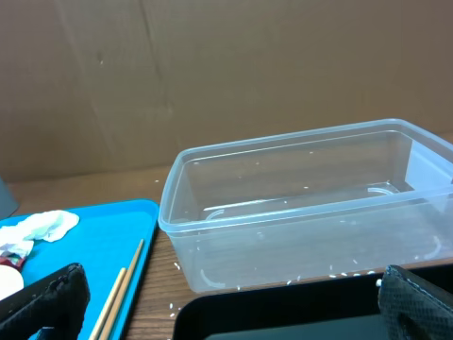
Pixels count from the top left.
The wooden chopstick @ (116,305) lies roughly 10.9 inches from the fingertips.
